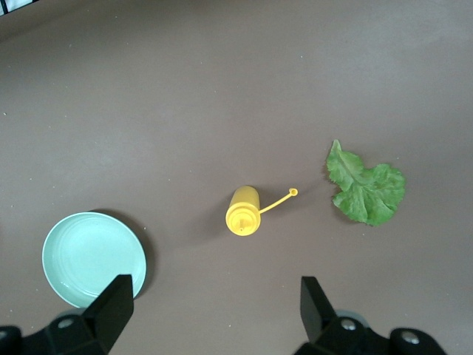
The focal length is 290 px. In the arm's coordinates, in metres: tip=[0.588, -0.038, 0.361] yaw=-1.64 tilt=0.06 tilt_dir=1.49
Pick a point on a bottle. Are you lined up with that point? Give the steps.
Bottle: pixel (244, 209)
Spot straight below the gripper: (238, 201)
Error right in the image ≈ 0.007 m
Error up in the image ≈ -0.006 m
Image right, in the arm's axes = (cos(yaw), sin(yaw)) = (cos(-1.64), sin(-1.64)) = (-0.069, -0.998)
Image up, in the arm's axes = (-sin(yaw), cos(yaw)) = (0.998, -0.069)
Move = error right · image right + error up · image up = 0.007 · (-0.069, -0.998) + (-0.006) · (0.998, -0.069) = (-0.006, -0.007) m
Target = tip + move = (0.588, -0.038) + (-0.006, -0.007) = (0.582, -0.045) m
Distance to move = √((-0.006)² + (-0.007)²) = 0.009 m
Lined up (within 0.02 m)? 0.009 < 0.02, so yes
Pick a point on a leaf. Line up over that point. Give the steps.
Leaf: pixel (366, 188)
Spot straight below the gripper: (238, 201)
Error right in the image ≈ 0.222 m
Error up in the image ≈ -0.002 m
Image right, in the arm's axes = (cos(yaw), sin(yaw)) = (cos(-1.64), sin(-1.64)) = (-0.069, -0.998)
Image up, in the arm's axes = (-sin(yaw), cos(yaw)) = (0.998, -0.069)
Move = error right · image right + error up · image up = 0.222 · (-0.069, -0.998) + (-0.002) · (0.998, -0.069) = (-0.017, -0.221) m
Target = tip + move = (0.588, -0.038) + (-0.017, -0.221) = (0.571, -0.259) m
Distance to move = √((-0.017)² + (-0.221)²) = 0.222 m
Lined up before the move (within 0.02 m)? 0.222 ≥ 0.02, so no
